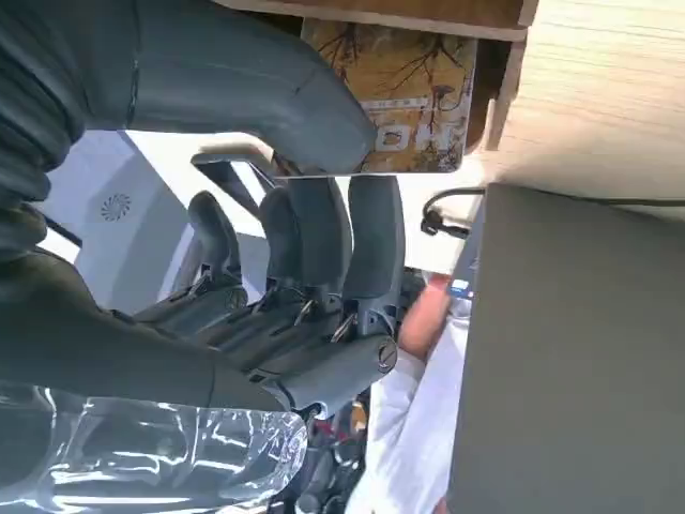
* **pixel column 566, row 489 camera distance:** 0.21 meters
* **dist pixel column 610, row 122 to pixel column 669, row 133:** 0.04 meters
* **nearest pick (pixel column 669, row 133, pixel column 621, row 182):** Pixel column 669, row 133
* **pixel column 592, row 389 compared to pixel column 532, row 119, nearer:** Pixel column 592, row 389
* **pixel column 610, row 122 camera depth:** 0.28 meters
* **real distance pixel column 592, row 389 to pixel column 545, row 477:** 0.06 meters
